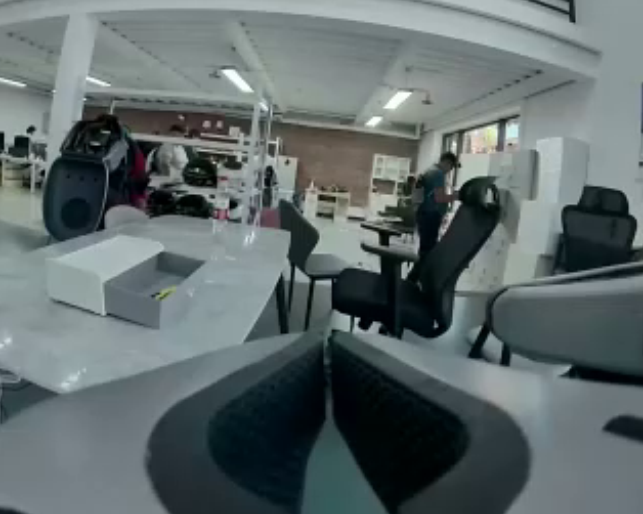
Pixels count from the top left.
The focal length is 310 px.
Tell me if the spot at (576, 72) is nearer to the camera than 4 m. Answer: yes
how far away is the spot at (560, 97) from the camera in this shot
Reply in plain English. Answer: The spot at (560, 97) has a depth from the camera of 2.72 m.
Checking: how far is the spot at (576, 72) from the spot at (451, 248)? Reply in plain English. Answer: Between the spot at (576, 72) and the spot at (451, 248), the distance is 2.64 m.
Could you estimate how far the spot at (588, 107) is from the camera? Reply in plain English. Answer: The spot at (588, 107) lies at roughly 2.33 m from the camera.
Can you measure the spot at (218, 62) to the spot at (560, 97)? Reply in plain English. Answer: The Euclidean distance from the spot at (218, 62) to the spot at (560, 97) measures 4.72 m.
